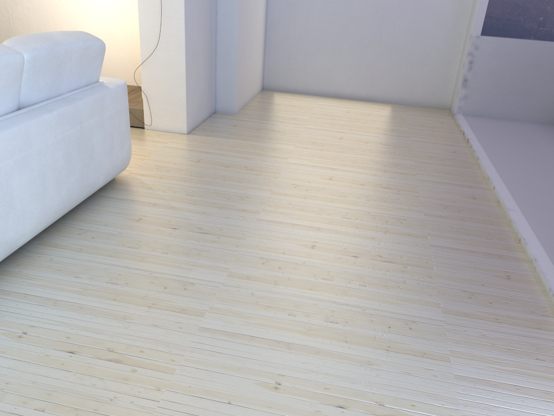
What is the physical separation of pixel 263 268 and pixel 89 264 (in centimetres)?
75

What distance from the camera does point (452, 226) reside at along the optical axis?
8.57ft

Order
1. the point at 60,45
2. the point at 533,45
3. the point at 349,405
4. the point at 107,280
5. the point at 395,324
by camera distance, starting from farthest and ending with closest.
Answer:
the point at 533,45
the point at 60,45
the point at 107,280
the point at 395,324
the point at 349,405

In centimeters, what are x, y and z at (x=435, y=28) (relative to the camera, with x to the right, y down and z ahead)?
(159, -180, 481)

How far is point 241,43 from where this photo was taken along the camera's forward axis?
4.22 m

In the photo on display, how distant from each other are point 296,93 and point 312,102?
0.41 m

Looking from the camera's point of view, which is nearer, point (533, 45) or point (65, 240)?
point (65, 240)

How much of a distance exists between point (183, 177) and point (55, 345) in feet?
4.99

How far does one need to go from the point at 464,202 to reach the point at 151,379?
2.16m

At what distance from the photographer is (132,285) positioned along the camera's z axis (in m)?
1.95

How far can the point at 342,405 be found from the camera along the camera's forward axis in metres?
1.47

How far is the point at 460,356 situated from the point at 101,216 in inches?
70.3

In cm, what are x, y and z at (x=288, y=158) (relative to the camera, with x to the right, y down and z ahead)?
(8, -35, 341)

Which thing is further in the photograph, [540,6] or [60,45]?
[540,6]

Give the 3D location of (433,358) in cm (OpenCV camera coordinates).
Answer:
(55, 53, 168)

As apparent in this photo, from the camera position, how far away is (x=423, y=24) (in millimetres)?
4817

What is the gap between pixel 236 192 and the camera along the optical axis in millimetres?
2838

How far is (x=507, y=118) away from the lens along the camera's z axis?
4724 mm

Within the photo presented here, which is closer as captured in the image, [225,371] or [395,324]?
[225,371]

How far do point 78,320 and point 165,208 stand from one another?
0.94 metres

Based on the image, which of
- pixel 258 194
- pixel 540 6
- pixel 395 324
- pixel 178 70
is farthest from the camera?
pixel 540 6

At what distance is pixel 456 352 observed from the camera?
5.63ft

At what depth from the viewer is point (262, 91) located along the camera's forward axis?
5272 mm
